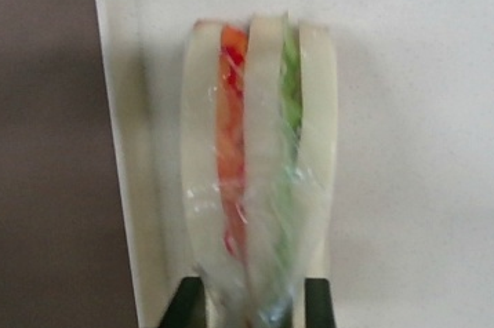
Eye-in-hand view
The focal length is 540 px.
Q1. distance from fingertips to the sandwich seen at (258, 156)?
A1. about 1.9 inches

